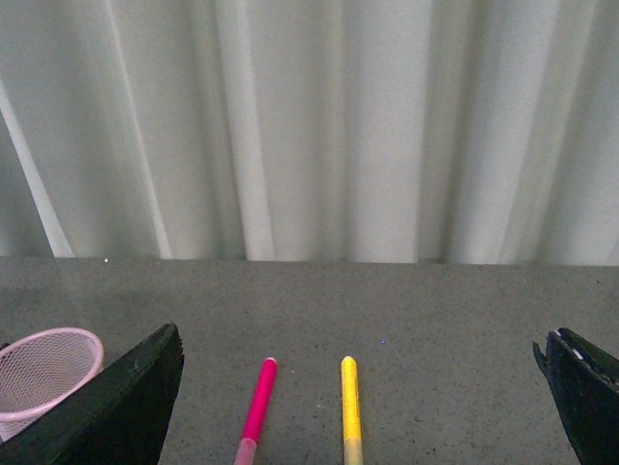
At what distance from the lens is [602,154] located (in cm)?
55.5

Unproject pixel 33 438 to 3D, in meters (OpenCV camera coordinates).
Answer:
(-0.041, 0.031, 0.065)

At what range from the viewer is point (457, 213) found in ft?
2.095

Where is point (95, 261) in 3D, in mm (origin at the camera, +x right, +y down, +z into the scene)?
(-319, 43, 665)

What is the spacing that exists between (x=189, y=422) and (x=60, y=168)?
410 mm

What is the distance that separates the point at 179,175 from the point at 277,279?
0.196 meters

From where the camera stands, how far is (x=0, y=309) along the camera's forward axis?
0.574 m

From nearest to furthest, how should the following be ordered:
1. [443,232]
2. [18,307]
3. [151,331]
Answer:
1. [151,331]
2. [18,307]
3. [443,232]

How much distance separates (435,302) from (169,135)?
40.3 centimetres

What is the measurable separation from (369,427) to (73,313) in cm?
39.5

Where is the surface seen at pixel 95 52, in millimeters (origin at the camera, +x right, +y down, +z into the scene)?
(-265, -224, 556)

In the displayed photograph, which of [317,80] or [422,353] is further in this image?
[317,80]

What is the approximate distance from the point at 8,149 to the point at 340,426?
0.597 meters

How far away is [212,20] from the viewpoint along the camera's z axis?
519mm

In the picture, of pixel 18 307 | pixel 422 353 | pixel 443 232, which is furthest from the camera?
pixel 443 232

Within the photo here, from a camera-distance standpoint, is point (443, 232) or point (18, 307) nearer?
point (18, 307)

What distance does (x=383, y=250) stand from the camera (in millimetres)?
654

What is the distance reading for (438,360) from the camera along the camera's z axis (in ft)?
1.532

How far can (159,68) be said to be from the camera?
0.533 m

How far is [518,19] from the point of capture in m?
0.484

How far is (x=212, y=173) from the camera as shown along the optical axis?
63.2cm

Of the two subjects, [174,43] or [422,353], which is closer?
[422,353]

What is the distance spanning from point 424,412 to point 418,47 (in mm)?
389
